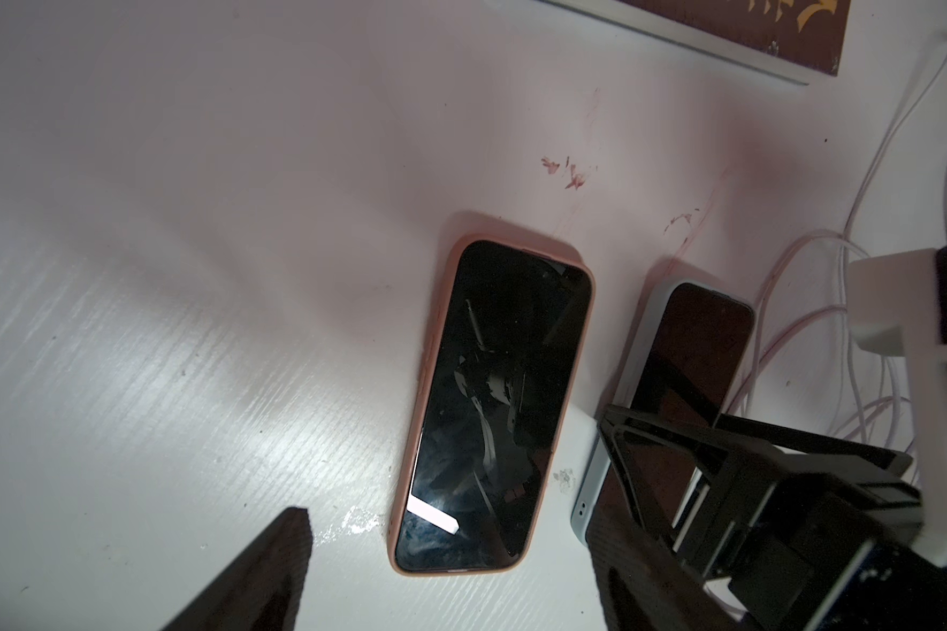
Centering the claw on the phone @ x=513, y=315 means moving it 2.9 centimetres right and 1.4 centimetres up.
The distance between the lens and the phone @ x=513, y=315 is 16.5 centimetres.
